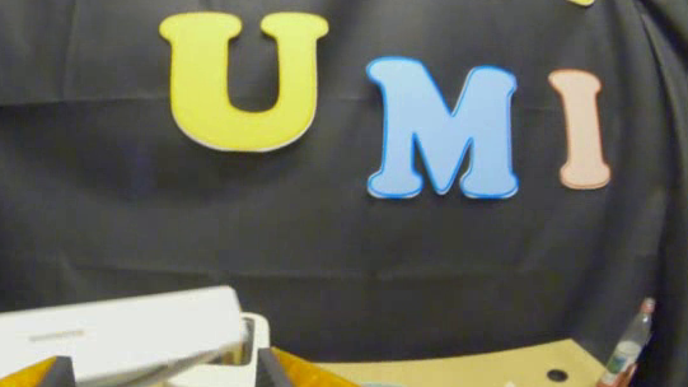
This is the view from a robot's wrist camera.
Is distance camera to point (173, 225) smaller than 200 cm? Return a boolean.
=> true
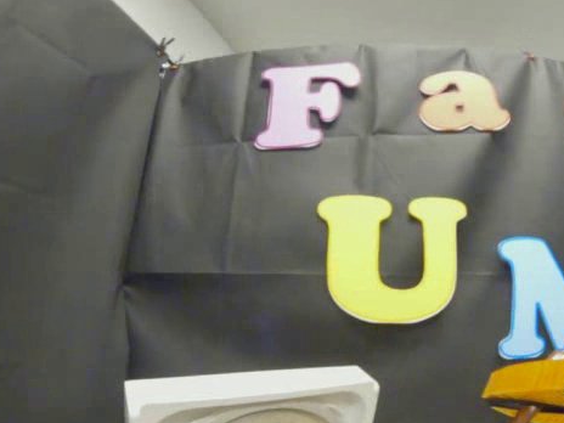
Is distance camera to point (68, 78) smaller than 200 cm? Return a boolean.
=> true
